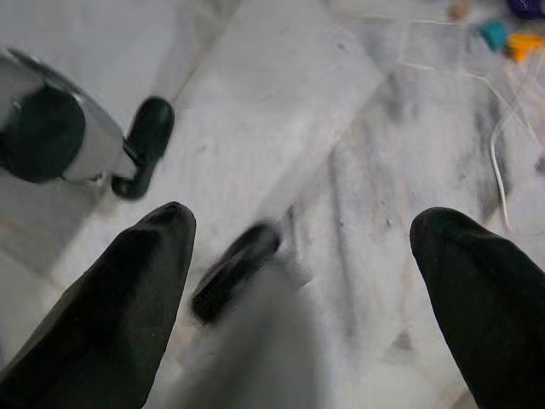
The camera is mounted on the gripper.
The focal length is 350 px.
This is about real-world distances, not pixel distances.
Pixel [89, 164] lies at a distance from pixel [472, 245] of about 37 cm.
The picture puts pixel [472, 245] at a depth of 7 cm.
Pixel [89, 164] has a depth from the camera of 36 cm.
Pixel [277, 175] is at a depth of 64 cm.
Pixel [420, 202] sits 65 cm from the camera.
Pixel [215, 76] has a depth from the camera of 62 cm.
